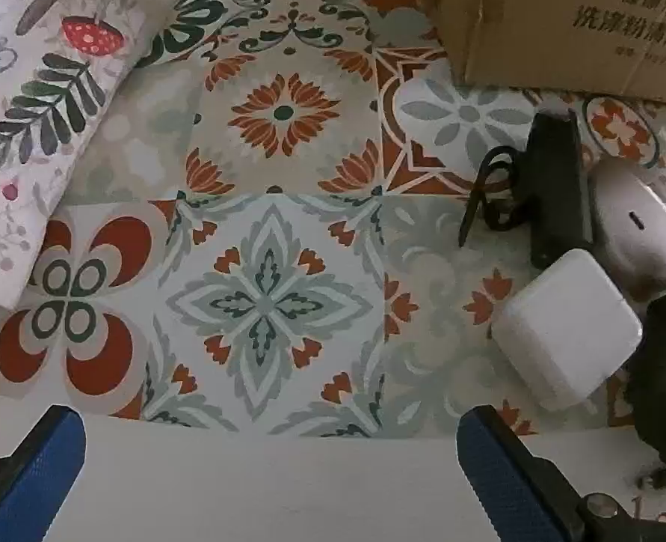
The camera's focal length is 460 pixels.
[INFO] nearer of the patterned runner at pixel 276,296 and the spot at 625,112: The patterned runner at pixel 276,296
[INFO] 3D distance between the patterned runner at pixel 276,296 and the white charger block at pixel 567,333: 111 mm
[INFO] real distance the spot at 625,112 to the printed cushion at pixel 14,123: 320 mm
